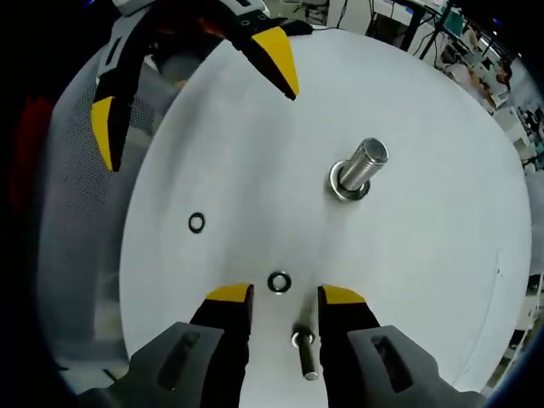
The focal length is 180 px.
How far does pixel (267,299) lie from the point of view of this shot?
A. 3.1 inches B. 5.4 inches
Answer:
B
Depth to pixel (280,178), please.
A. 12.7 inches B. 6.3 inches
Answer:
B
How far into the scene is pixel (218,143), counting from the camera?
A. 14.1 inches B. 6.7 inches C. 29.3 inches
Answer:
B
